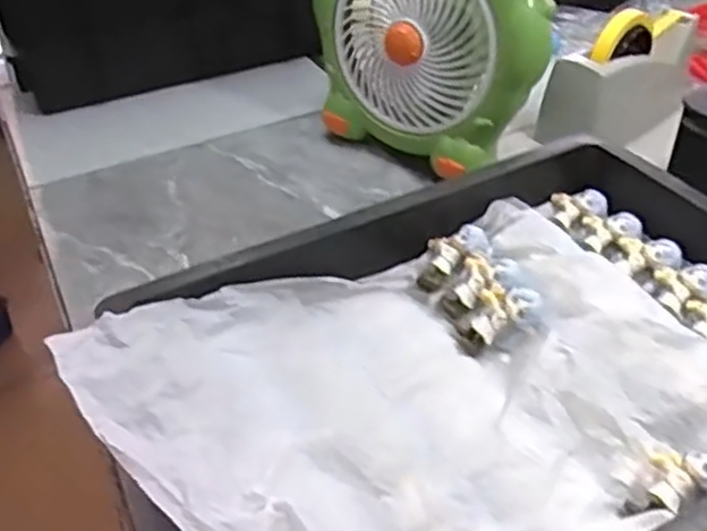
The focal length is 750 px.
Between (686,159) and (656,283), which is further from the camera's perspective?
(686,159)

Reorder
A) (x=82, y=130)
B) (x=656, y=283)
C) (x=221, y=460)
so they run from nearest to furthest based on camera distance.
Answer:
(x=221, y=460)
(x=656, y=283)
(x=82, y=130)

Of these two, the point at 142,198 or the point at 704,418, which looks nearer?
the point at 704,418

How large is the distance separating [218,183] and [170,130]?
0.858ft

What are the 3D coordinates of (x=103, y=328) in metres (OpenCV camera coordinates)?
(-0.160, 0.041, 0.469)

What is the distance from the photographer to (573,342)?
513mm

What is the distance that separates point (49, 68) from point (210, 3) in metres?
0.219

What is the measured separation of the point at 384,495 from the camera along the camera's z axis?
446 millimetres

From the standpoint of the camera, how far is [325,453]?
1.442 ft

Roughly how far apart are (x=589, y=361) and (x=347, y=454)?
0.568 ft

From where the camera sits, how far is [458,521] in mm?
440

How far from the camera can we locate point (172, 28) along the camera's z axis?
91.8cm

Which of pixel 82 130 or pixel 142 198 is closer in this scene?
pixel 142 198

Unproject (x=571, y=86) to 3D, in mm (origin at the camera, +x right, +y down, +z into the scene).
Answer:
(223, -185, 779)

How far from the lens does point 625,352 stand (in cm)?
51.7

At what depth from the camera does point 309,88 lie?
3.237 feet

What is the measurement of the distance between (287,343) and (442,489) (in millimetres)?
143

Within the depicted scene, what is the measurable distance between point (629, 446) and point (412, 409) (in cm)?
13.1

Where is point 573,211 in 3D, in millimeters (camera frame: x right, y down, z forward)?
(182, -46, 637)

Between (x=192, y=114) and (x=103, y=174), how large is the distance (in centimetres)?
22.3

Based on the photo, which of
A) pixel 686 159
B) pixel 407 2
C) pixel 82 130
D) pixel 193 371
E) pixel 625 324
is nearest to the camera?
pixel 193 371

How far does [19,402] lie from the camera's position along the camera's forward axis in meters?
1.922

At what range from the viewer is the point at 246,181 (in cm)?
78.0
